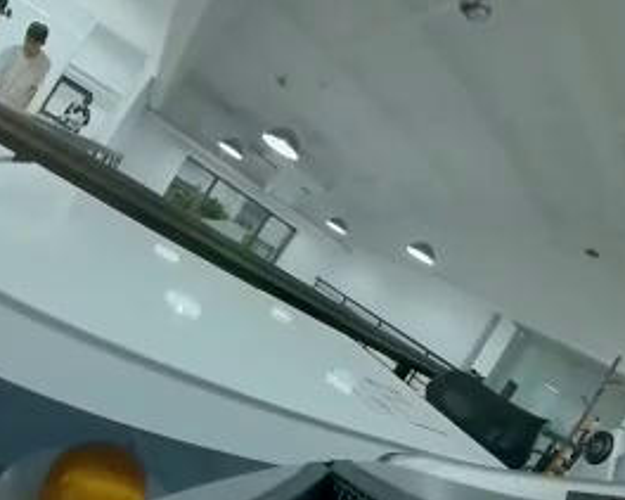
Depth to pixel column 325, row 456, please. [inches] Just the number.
6.1
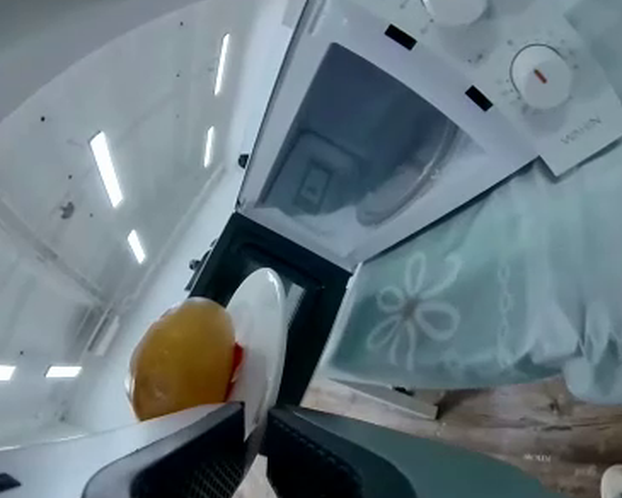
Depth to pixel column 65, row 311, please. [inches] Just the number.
115.3
